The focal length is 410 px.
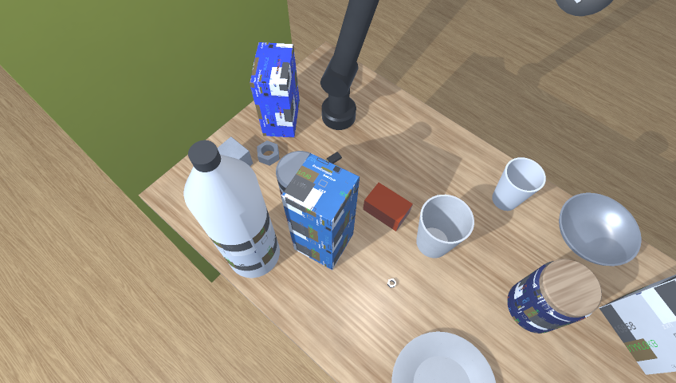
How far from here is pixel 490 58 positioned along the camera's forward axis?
2.10 metres

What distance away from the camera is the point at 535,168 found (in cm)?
69.0

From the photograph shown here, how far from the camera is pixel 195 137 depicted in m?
0.98

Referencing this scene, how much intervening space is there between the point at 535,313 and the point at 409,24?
6.395 ft

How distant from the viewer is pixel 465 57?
2.11m

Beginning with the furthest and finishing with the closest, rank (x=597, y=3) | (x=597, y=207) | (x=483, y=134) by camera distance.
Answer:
(x=483, y=134) > (x=597, y=207) > (x=597, y=3)

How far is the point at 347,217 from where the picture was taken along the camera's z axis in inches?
23.32

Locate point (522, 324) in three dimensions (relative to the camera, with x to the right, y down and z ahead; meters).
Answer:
(0.284, 0.204, 0.636)

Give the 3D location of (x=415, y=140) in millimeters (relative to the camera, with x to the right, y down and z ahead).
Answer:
(153, -100, 813)

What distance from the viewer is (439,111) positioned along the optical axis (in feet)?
6.38

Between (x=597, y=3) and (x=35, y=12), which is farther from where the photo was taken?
(x=35, y=12)

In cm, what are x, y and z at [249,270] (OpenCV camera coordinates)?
(-13.8, 12.2, 64.4)

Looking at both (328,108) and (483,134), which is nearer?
(328,108)

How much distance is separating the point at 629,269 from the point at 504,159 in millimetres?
276

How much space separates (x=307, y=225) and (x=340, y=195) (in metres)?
0.07

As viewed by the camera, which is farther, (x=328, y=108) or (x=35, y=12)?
(x=328, y=108)

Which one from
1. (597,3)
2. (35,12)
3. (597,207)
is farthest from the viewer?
(597,207)

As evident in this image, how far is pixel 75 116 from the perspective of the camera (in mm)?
704

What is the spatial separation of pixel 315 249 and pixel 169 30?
0.48 m

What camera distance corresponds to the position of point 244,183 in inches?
18.78

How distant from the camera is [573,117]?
6.348 ft

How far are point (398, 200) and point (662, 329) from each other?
406 mm

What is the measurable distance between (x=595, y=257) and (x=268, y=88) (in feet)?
2.03
